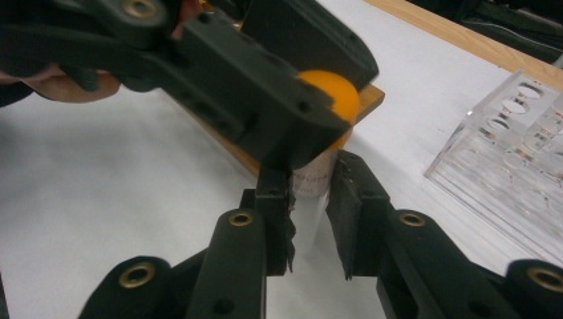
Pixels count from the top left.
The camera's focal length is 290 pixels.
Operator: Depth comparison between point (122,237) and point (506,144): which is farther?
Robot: point (122,237)
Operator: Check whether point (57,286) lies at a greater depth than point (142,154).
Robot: no
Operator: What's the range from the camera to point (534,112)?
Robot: 19.5cm
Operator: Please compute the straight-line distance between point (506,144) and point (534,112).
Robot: 4.0cm
